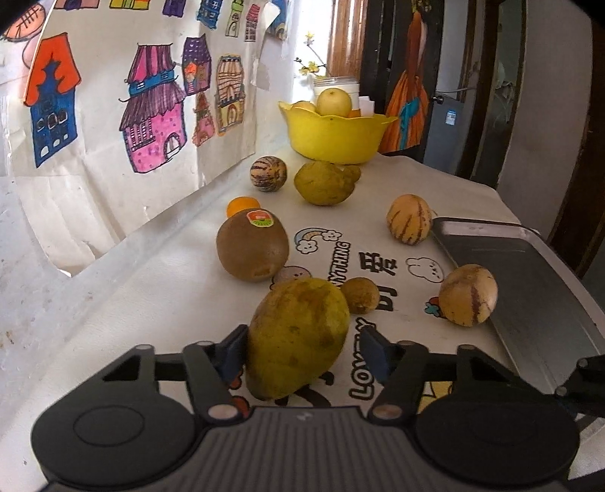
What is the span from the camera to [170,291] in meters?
0.20

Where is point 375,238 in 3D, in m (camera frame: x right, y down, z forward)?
(0.075, -0.025, 0.293)

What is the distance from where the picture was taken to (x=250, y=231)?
0.20m

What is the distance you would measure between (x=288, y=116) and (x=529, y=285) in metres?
0.45

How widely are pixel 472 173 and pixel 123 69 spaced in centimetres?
257.1

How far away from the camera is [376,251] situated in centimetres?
27.3

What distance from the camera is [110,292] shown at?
0.603 ft

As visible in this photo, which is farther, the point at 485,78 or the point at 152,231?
the point at 485,78

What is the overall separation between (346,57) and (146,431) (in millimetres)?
655

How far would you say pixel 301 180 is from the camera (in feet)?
1.04

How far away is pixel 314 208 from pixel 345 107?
18.4 cm

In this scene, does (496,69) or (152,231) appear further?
(496,69)

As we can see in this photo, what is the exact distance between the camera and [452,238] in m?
0.31

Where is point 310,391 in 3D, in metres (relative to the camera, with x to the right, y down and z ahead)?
(0.003, 0.074, 0.149)

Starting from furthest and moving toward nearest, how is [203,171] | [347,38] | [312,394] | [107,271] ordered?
1. [347,38]
2. [203,171]
3. [107,271]
4. [312,394]

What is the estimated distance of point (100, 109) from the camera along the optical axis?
0.434ft

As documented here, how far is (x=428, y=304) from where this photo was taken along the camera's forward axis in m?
0.22

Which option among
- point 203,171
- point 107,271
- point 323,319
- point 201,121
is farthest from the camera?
point 203,171

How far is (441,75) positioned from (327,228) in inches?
94.23

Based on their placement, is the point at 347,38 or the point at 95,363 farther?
the point at 347,38

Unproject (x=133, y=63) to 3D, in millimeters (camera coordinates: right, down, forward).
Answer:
(-128, -149, 140)

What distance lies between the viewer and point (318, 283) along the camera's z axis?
13.8 centimetres

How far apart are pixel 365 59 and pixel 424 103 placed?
0.68 m
